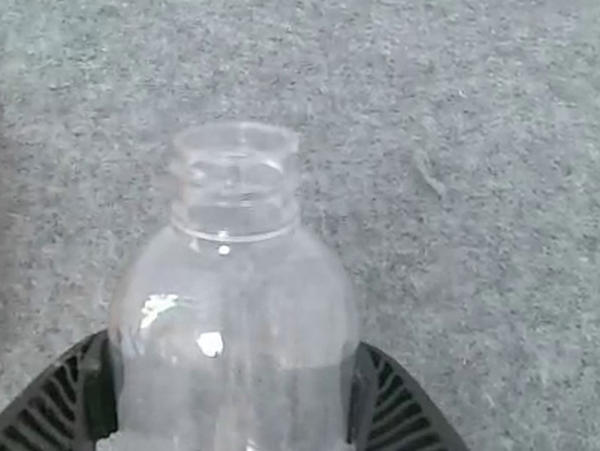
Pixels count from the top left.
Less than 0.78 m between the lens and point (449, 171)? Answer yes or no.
Yes
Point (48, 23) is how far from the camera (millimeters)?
About 341 mm.
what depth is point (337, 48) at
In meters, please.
0.351 m or so.
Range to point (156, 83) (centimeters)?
About 33.1 cm.
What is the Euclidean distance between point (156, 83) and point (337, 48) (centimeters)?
About 9.3 cm, straight-line.
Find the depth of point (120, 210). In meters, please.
Somewhere near 0.299 m.
